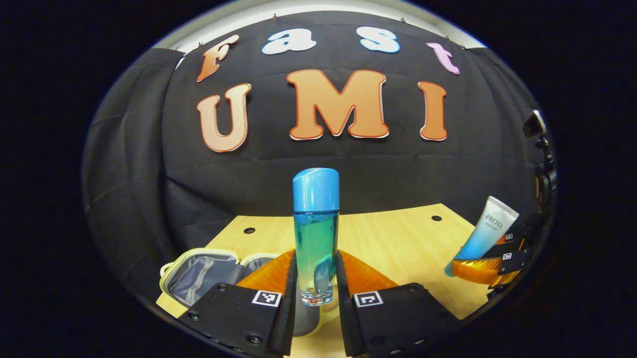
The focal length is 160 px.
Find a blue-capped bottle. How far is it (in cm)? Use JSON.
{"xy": [315, 182], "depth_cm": 11.2}
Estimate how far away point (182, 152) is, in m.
0.576
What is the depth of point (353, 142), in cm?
60.4
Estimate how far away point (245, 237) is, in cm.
61.3
